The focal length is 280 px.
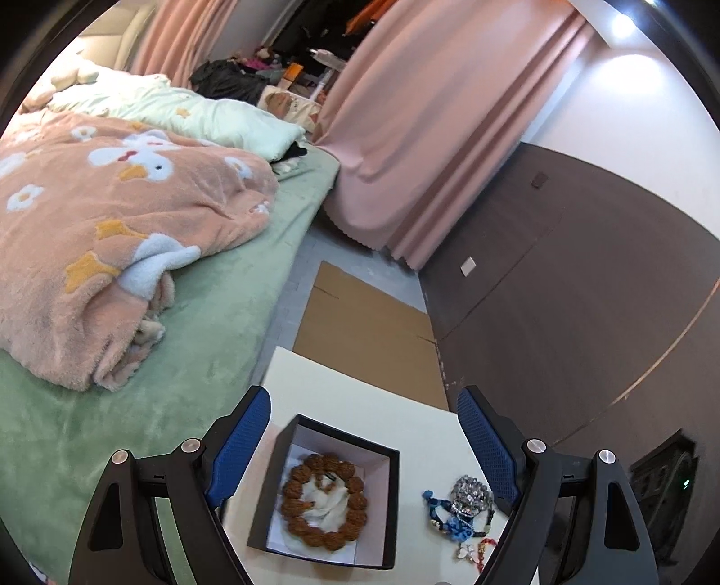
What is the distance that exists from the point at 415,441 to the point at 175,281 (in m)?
0.362

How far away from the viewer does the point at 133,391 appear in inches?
7.07

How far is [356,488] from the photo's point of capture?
8.76 inches

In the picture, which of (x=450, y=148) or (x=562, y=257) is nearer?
(x=562, y=257)

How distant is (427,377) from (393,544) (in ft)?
3.369

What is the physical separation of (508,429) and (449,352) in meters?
1.215

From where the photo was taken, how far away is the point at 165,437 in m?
0.174

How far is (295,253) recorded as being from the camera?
0.501 meters

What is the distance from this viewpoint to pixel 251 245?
16.83 inches

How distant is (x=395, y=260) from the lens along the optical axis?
1.846m

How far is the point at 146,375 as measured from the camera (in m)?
0.197

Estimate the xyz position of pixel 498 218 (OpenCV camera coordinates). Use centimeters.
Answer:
(71.6, -49.5, 126.5)

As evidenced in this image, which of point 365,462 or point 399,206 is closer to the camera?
point 365,462

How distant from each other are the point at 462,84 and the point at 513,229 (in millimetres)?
829

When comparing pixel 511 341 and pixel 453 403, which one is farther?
pixel 453 403

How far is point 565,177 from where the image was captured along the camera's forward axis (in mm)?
883

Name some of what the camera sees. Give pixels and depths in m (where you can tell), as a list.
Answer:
- dark wall (585, 315): 0.661 m
- white table (360, 400): 0.325 m
- black open box (391, 494): 0.199 m
- brown bead bracelet (325, 507)

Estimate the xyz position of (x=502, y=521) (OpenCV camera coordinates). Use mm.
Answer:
(203, 299, 276)
